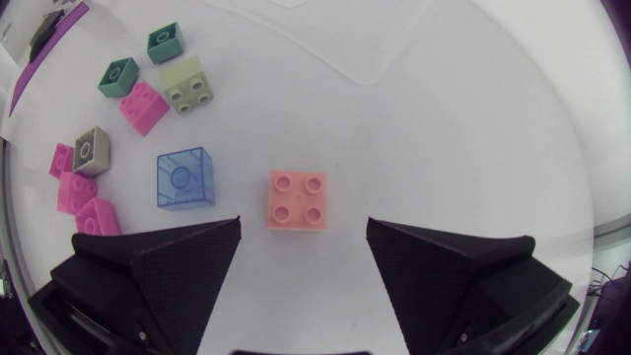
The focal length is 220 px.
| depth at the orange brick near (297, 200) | 12 cm. |
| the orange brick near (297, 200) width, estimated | 3 cm. |
